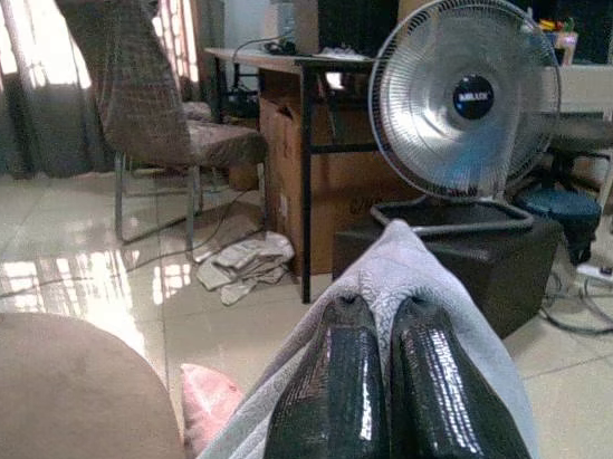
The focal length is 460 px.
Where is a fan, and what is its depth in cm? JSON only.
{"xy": [463, 92], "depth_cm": 96.8}
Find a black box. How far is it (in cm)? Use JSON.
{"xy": [504, 268], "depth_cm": 102.0}
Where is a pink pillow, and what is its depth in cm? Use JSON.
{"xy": [210, 395], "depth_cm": 55.4}
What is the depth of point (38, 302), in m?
1.263
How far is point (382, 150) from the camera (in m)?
1.025
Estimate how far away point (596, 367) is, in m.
1.106
